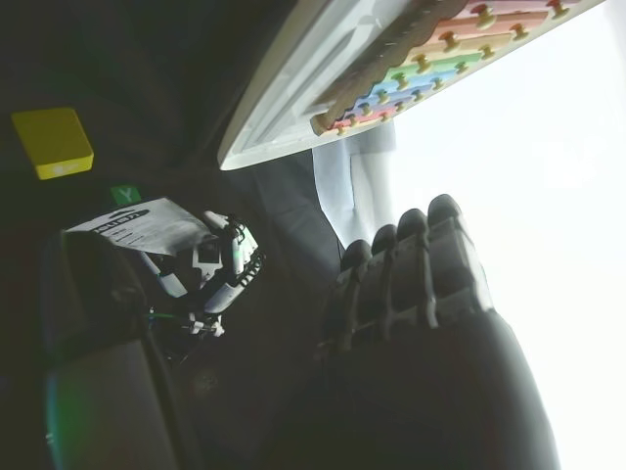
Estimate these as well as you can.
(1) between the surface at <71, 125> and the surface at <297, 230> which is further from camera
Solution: The surface at <297, 230>.
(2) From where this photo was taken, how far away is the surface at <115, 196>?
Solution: 37.4 cm.
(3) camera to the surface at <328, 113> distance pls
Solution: 30.6 cm.
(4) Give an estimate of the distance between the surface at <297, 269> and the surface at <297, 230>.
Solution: 9.9 cm.
